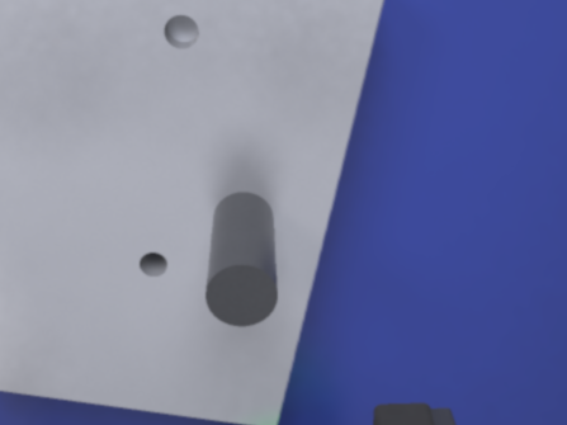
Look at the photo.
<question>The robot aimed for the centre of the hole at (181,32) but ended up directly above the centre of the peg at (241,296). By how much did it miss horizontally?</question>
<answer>4.8 cm</answer>
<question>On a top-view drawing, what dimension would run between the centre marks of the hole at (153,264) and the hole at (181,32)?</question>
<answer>5.9 cm</answer>
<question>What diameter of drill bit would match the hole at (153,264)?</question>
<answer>0.7 cm</answer>
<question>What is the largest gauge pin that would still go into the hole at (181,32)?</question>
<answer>0.8 cm</answer>
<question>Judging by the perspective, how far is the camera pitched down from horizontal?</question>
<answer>63 deg</answer>
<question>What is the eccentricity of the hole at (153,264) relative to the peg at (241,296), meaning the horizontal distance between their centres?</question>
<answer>2.5 cm</answer>
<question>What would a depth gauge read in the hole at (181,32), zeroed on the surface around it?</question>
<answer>0.6 cm</answer>
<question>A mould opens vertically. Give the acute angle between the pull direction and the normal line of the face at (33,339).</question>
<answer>0 deg</answer>
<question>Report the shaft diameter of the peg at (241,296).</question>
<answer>1.5 cm</answer>
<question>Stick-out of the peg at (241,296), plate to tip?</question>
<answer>3.3 cm</answer>
